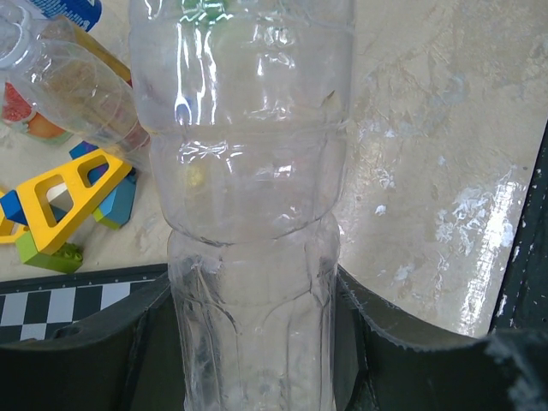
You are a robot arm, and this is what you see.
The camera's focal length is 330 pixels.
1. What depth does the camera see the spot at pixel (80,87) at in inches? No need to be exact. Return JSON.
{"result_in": 10}
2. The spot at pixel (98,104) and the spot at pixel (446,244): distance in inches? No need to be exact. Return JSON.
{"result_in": 12}
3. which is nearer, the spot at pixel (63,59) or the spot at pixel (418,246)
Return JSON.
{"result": "spot at pixel (63,59)"}
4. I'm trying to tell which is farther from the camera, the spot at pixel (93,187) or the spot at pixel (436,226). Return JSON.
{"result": "spot at pixel (93,187)"}
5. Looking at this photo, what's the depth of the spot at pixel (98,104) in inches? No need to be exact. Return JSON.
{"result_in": 10}
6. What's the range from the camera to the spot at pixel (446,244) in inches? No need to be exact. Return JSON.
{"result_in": 11}
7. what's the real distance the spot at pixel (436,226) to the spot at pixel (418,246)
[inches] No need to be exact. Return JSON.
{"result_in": 1}
